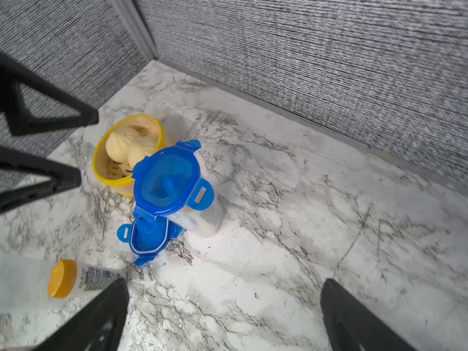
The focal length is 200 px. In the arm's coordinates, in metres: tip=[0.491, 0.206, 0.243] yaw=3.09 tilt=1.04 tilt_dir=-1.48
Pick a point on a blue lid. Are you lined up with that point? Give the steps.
Blue lid: at (167, 173)
Where the gripper would land if lowered vertically: (263, 306)
Gap right in the image ≈ -0.090 m
Gap up in the image ≈ 0.122 m
Image right, in the arm's axes = (cos(yaw), sin(yaw)) = (cos(3.09), sin(3.09)) = (-0.999, 0.052)
Image up, in the arm's axes = (-sin(yaw), cos(yaw)) = (-0.052, -0.999)
Move = gap right * image right + gap up * image up = -0.090 * (-0.999, 0.052) + 0.122 * (-0.052, -0.999) = (0.084, -0.127) m
Target = tip + move = (0.491, 0.206) + (0.084, -0.127) = (0.575, 0.079) m
Length of the move = sqrt(0.084^2 + (-0.127)^2) = 0.152 m
Lined up (within 0.02 m)? 0.152 >= 0.02, so no
